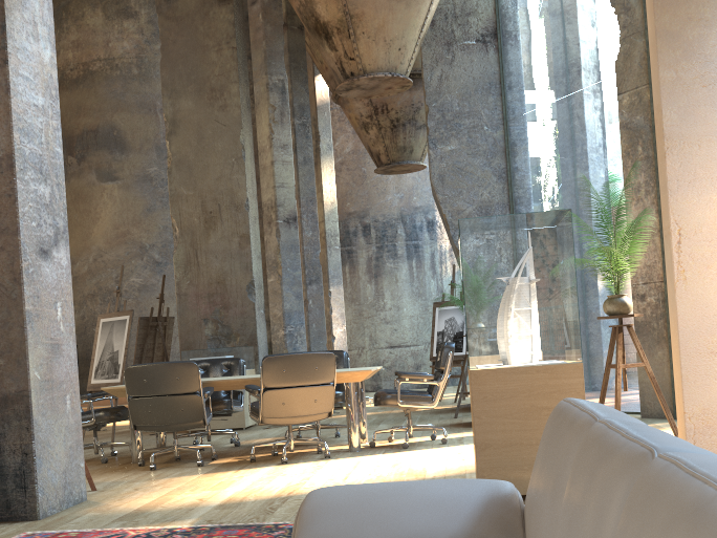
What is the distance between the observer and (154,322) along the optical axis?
12656 mm

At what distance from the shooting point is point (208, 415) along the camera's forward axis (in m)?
7.66

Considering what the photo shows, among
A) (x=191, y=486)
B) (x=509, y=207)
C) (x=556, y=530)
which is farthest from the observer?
(x=509, y=207)

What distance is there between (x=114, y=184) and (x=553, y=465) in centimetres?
1847

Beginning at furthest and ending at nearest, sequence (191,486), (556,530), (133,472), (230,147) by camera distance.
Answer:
1. (230,147)
2. (133,472)
3. (191,486)
4. (556,530)

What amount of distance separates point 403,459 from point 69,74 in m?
15.3

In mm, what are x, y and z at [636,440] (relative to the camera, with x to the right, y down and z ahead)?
(396, 247, 1334)

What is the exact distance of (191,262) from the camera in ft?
40.7

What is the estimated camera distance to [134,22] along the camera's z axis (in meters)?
19.8

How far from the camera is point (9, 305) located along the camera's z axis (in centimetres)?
535

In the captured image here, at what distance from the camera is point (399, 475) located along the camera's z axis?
6.21 meters

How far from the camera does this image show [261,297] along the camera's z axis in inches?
500

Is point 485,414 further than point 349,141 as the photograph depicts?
No

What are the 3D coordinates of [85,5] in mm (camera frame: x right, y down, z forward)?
(-5817, -5583, 19745)

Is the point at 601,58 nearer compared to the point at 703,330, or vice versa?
the point at 703,330

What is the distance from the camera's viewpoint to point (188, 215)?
1246 cm

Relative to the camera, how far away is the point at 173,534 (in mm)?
4508

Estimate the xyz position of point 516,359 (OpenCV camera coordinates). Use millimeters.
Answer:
(5604, 3239, 33219)

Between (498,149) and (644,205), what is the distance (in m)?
2.70

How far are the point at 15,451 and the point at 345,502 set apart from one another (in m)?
3.61

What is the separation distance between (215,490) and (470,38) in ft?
24.6

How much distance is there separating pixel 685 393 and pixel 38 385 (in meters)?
3.67
